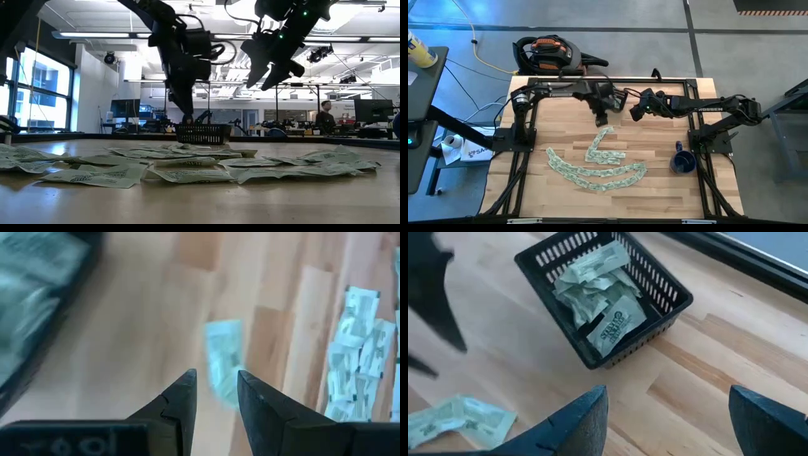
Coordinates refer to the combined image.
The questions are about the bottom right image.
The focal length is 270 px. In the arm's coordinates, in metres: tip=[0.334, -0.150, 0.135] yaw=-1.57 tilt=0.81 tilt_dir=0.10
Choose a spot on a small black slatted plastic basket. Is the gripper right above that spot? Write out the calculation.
Small black slatted plastic basket: at (604, 288)
Spot straight below the gripper: (675, 438)
Offset right in the picture ≈ -0.069 m
Offset up in the picture ≈ 0.147 m
Picture right, in the arm's axes = (cos(yaw), sin(yaw)) = (cos(-1.57), sin(-1.57)) = (0.001, -1.000)
Picture up, in the arm's axes = (-sin(yaw), cos(yaw)) = (1.000, 0.001)
Move = offset right * picture right + offset up * picture up = -0.069 * (0.001, -1.000) + 0.147 * (1.000, 0.001) = (0.147, 0.069) m
Target = tip + move = (0.334, -0.150) + (0.147, 0.069) = (0.481, -0.081) m
Distance to move = sqrt(0.147^2 + 0.069^2) = 0.162 m
Lined up (within 0.02 m)? 0.162 >= 0.02, so no
